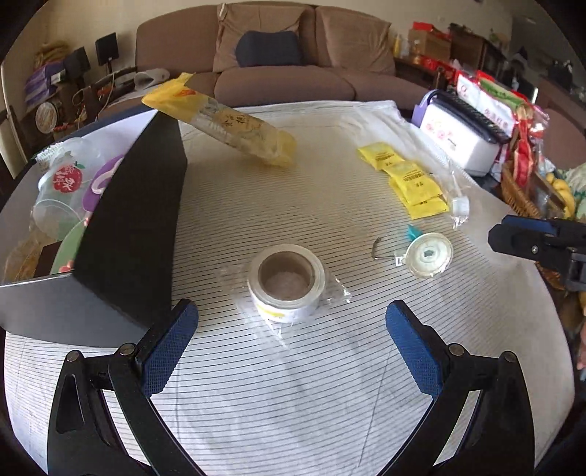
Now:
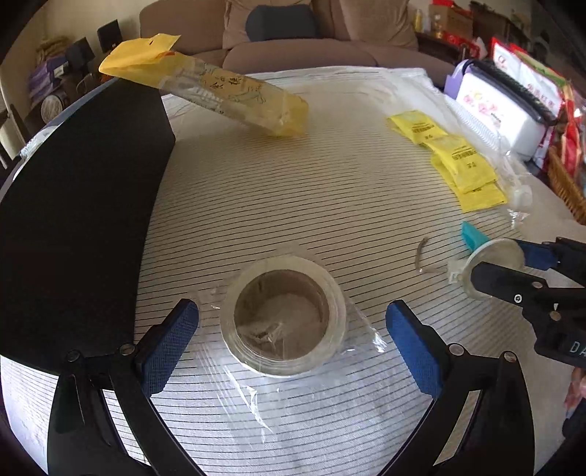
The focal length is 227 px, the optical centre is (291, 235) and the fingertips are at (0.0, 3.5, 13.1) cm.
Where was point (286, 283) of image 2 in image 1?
[285, 262]
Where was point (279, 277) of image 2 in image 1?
[282, 257]
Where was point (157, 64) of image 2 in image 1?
[185, 102]
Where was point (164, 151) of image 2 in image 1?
[180, 171]
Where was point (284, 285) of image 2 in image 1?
[284, 264]
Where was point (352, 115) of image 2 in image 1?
[330, 147]
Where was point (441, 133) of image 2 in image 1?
[399, 160]
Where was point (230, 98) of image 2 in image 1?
[238, 134]
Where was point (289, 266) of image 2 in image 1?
[288, 249]
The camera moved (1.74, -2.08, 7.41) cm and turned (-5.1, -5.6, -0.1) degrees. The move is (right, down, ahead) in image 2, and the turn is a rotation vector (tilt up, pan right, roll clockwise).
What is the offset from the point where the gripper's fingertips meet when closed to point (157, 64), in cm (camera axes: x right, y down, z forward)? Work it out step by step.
In image 1: (185, 102)
Lens distortion: too large to triangulate
Depth by eye ~ 13.2 cm
Right of the camera ~ -12.1 cm
Down from the camera ~ -15.4 cm
Offset = (right, down, depth) - fingertips = (-12.1, -15.4, 13.2) - (0.0, 3.5, 13.1) = (-12.1, -18.9, 0.1) cm
Between the fingers? no
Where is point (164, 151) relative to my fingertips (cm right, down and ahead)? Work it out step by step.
In image 1: (180, 171)
Lens distortion: too large to triangulate
Depth by eye ~ 21.1 cm
Right of the camera ~ -14.1 cm
Down from the camera ~ -9.4 cm
Offset = (right, down, depth) - fingertips = (-14.1, -9.4, 21.1) - (0.0, 3.5, 13.1) = (-14.1, -12.9, 8.0) cm
Between the fingers? no
